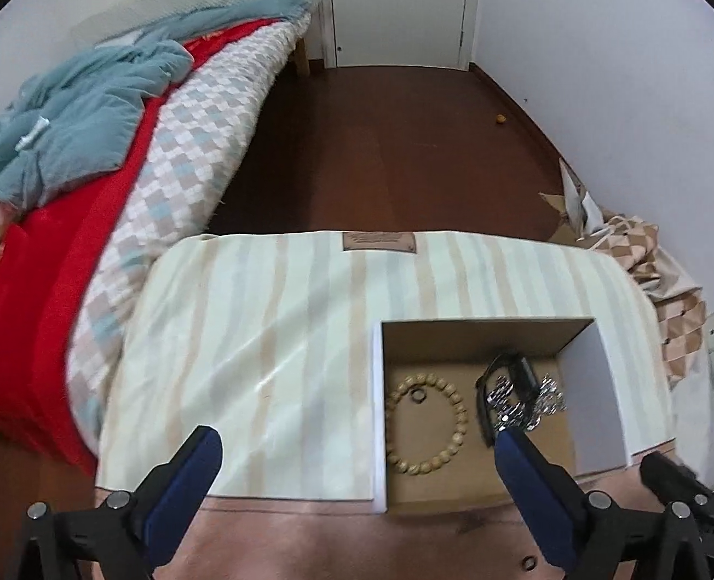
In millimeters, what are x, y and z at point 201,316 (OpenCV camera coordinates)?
(-153, 23, 306)

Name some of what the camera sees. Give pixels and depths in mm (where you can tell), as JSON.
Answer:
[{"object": "bed", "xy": [52, 189]}, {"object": "silver chain", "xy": [540, 397]}, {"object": "black watch", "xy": [516, 375], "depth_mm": 248}, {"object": "wooden bead bracelet", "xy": [425, 425]}, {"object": "small dark ring", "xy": [528, 563]}, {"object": "open cardboard box", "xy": [378, 397], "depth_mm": 192}]

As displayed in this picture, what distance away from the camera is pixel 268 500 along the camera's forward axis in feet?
0.696

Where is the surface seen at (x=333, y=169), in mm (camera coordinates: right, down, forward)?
(-86, -444, 1182)

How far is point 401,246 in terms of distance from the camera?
1.133ft

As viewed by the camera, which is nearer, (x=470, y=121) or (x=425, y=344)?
(x=425, y=344)

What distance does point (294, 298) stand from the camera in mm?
310

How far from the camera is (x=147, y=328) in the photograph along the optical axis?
11.72 inches

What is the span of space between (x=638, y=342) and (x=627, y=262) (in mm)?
371

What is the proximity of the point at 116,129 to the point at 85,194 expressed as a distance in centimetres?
12.7

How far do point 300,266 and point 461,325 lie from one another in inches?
6.92

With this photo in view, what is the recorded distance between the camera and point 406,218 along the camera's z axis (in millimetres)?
1036

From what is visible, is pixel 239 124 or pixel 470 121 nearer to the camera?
pixel 239 124

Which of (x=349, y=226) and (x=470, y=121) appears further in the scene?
(x=470, y=121)

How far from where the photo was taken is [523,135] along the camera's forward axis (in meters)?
1.381

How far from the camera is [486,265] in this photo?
1.093 feet

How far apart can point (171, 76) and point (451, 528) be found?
0.912 metres

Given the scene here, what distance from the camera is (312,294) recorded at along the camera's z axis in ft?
1.020
